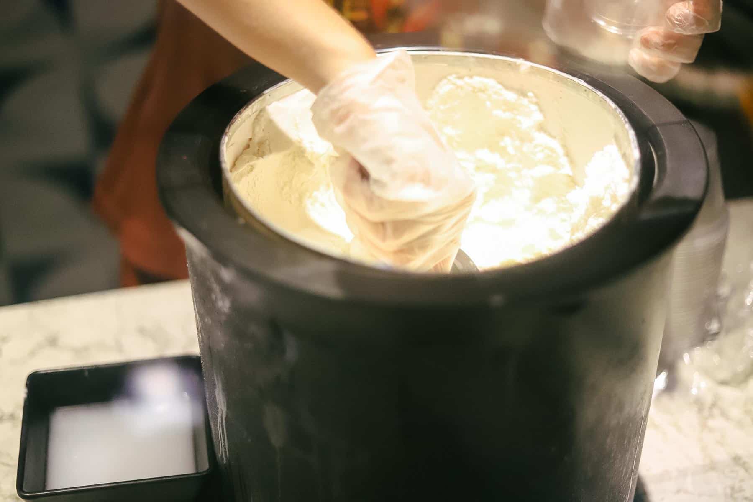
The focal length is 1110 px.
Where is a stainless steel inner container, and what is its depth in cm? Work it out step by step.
Position in the image: (524, 78)
Opposite edges: (223, 141), (614, 104)
Size in pixels = sqrt((614 - 223)^2 + (141 - 104)^2) = 393 px
Physical size ≈ 22.8 cm
Depth = focal length * physical size / size in pixels = 1110 * 22.8 / 393 = 64.4 cm
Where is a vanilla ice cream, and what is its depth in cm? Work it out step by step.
Position in the image: (480, 144)
Opposite edges: (230, 172), (628, 180)
Size in pixels = sqrt((628 - 230)^2 + (180 - 172)^2) = 398 px
Physical size ≈ 24.4 cm
Depth = focal length * physical size / size in pixels = 1110 * 24.4 / 398 = 68.1 cm
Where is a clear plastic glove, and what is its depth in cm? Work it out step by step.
Position in the image: (393, 167)
Opposite edges: (354, 66), (436, 271)
Size in pixels = sqrt((436 - 354)^2 + (271 - 66)^2) = 221 px
Physical size ≈ 11.3 cm
Depth = focal length * physical size / size in pixels = 1110 * 11.3 / 221 = 56.8 cm
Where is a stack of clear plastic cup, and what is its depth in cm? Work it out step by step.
Position in the image: (697, 270)
Opposite edges: (670, 370), (713, 132)
Size in pixels = sqrt((713 - 670)^2 + (370 - 132)^2) = 242 px
Physical size ≈ 17.3 cm
Depth = focal length * physical size / size in pixels = 1110 * 17.3 / 242 = 79.4 cm
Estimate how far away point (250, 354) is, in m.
0.536
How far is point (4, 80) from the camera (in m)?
0.796
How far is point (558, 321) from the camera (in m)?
0.496
